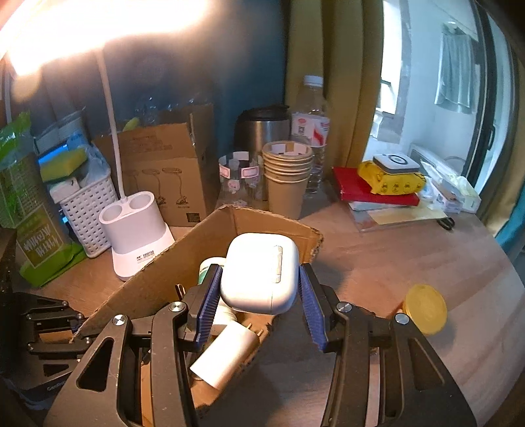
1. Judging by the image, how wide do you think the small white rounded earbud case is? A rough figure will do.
4 cm
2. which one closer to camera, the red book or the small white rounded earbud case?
the small white rounded earbud case
